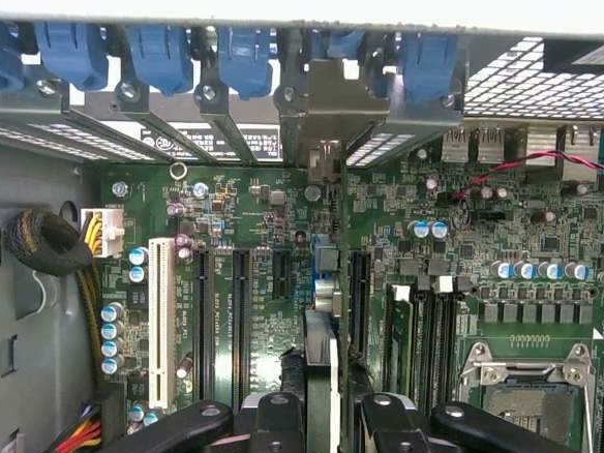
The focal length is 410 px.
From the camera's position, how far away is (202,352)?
21.3 centimetres

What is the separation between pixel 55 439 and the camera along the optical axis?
180 mm

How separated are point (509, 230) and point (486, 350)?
6.6cm

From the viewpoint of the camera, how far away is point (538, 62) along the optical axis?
115 millimetres

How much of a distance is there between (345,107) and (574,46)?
0.049m

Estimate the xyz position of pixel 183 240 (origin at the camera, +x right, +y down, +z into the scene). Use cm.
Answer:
(-6.0, 0.7, 20.4)

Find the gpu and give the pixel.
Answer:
[323, 362]

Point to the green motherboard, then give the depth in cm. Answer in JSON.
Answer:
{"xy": [237, 222], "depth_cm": 21.3}

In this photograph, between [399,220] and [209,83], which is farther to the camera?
[399,220]

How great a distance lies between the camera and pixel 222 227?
212 mm

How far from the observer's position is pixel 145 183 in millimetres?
210

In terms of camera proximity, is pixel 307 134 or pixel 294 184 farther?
pixel 294 184

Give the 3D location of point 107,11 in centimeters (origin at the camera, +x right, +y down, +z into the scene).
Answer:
(-3.0, -3.3, 6.3)

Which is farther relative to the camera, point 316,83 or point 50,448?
point 50,448

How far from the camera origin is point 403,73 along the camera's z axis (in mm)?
96

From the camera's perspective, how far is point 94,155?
0.183m

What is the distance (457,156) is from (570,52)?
0.403 ft

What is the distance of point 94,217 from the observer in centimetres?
18.7
